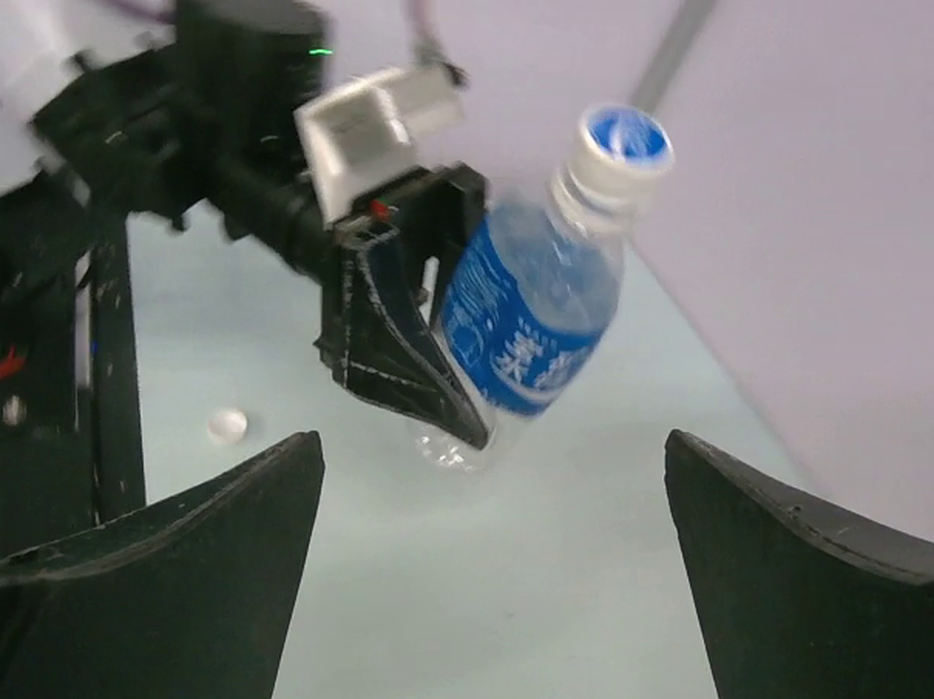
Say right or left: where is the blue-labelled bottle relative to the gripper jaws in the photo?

Right

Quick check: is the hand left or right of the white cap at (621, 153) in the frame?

Left

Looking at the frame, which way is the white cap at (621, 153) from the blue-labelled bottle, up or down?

Up

